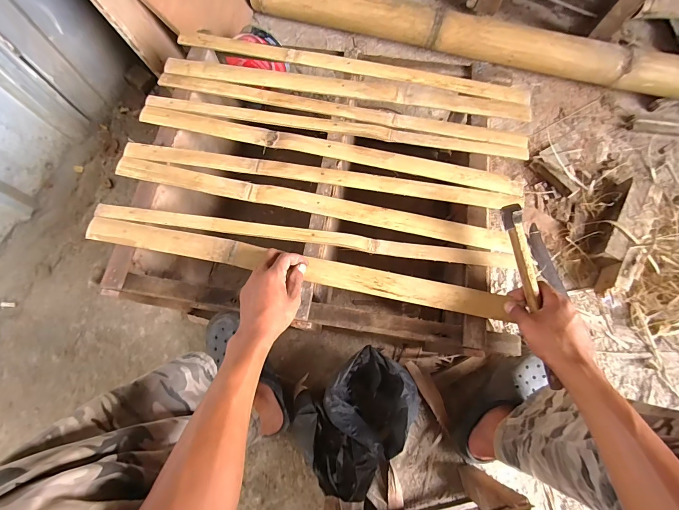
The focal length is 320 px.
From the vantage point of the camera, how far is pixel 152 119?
57.7 cm

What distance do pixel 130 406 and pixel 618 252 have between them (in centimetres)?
98.4

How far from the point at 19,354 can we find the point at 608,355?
1345 millimetres

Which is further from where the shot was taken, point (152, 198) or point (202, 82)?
point (202, 82)

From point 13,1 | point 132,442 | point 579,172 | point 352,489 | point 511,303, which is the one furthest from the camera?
point 579,172

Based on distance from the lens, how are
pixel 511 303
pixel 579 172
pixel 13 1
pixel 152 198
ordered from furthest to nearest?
1. pixel 579 172
2. pixel 13 1
3. pixel 152 198
4. pixel 511 303

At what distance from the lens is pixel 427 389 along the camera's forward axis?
683 millimetres

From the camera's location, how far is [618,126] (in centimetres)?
86.0

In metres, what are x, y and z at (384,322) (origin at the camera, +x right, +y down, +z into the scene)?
(0.068, 0.101, 0.481)

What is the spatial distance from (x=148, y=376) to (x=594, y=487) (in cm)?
59.6

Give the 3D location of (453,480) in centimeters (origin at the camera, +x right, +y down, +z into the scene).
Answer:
(23.9, 47.3, 66.6)

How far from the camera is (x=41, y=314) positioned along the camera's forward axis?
2.462 ft

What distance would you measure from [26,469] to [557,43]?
1.213 meters

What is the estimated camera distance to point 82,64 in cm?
80.1

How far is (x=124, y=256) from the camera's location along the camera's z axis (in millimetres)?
507

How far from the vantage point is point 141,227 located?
515 millimetres

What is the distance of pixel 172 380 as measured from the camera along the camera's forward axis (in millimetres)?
451

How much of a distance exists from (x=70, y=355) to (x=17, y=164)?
47.9cm

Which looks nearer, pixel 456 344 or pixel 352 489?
pixel 456 344

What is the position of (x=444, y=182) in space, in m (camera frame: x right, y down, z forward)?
(0.177, -0.123, 0.537)

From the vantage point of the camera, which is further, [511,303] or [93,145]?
[93,145]

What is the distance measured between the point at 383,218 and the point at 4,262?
0.940m

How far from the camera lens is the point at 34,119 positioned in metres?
0.769
